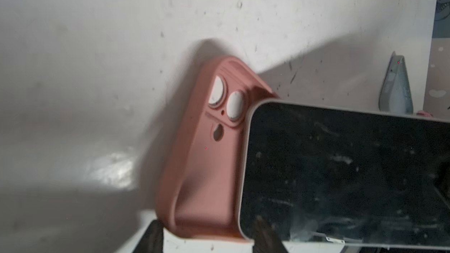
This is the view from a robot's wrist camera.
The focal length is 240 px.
Prompt: To centre the phone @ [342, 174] in the frame, would a right or left pan of the camera help?
1. left
2. right
Response: 2. right

Prompt: Stitching this image onto the left end of a panorama, would the phone sit nearer the stitch line than the far edge?
1. no
2. yes
Response: 2. yes

